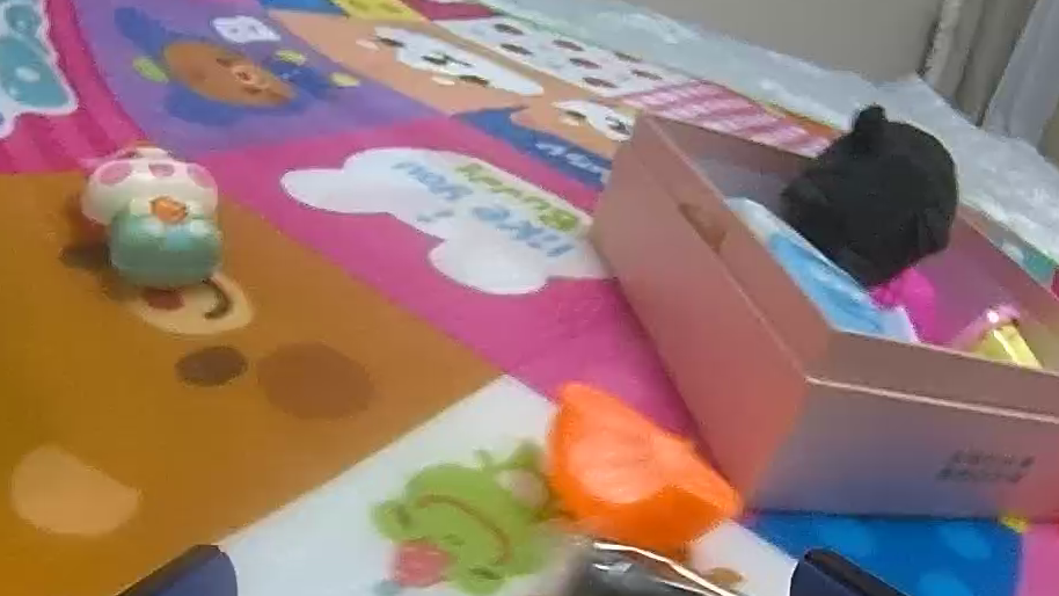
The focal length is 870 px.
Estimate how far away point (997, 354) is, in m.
0.330
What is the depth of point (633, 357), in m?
0.322
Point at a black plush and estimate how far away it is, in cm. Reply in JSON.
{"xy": [874, 206], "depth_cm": 34.9}
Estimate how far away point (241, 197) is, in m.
0.346
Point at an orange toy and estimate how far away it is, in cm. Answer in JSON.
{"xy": [629, 467], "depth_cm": 22.0}
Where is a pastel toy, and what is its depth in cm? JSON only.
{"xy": [155, 219], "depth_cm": 25.9}
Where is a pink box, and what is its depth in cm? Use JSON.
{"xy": [842, 379], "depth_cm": 23.9}
